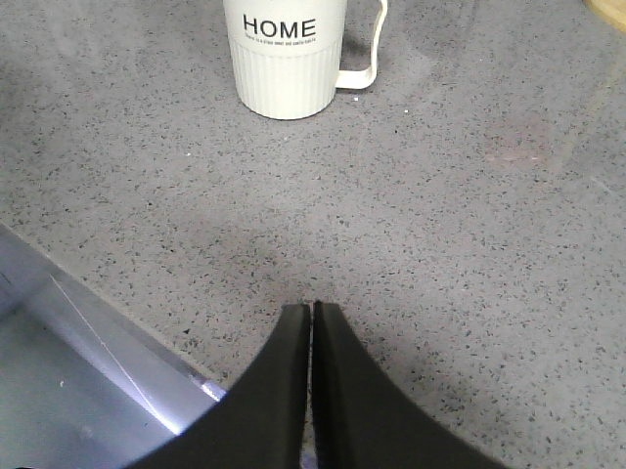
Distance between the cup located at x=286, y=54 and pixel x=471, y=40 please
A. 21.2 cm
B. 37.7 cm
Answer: A
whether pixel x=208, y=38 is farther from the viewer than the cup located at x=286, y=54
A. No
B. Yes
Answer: B
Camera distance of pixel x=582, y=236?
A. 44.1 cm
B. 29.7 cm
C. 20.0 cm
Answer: B
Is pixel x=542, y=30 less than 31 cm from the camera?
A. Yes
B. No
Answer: B
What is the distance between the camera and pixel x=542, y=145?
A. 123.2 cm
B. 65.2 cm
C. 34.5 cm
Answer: C
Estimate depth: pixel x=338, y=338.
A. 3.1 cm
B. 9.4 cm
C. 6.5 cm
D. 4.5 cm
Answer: B
